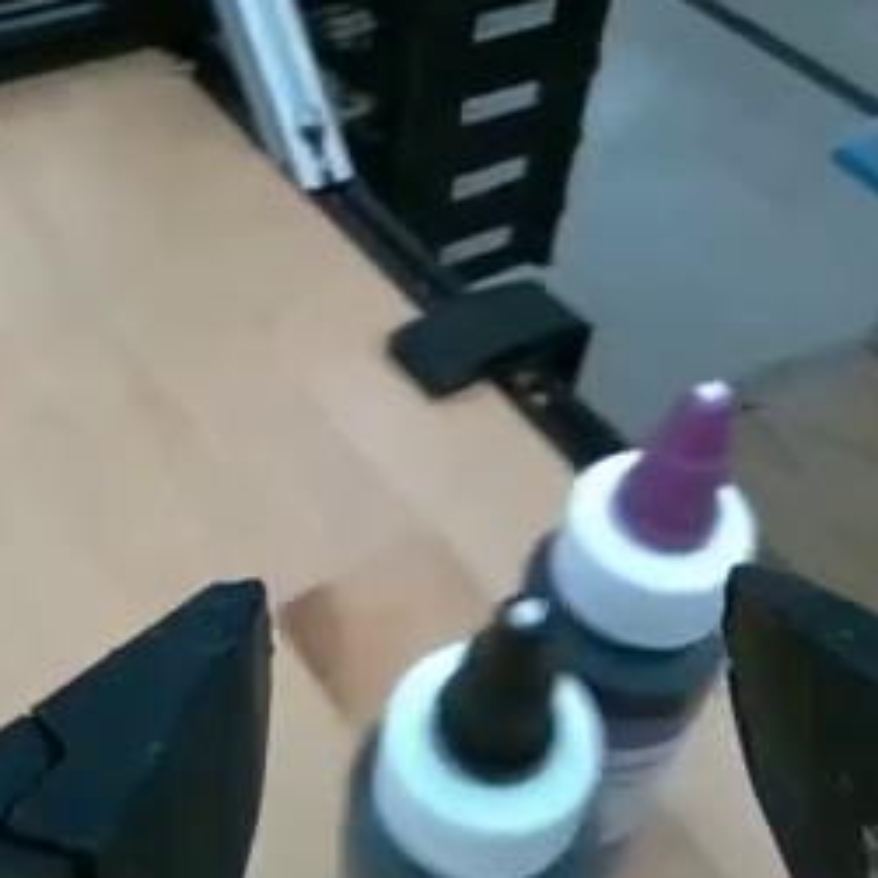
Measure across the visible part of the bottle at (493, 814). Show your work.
True span: about 3.1 cm
Opposite edges: (347, 800), (587, 823)
Span in pixels = sqrt((587 - 347)^2 + (823 - 800)^2) = 241 px
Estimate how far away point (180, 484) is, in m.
0.284
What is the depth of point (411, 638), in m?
0.257
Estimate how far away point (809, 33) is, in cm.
210.9
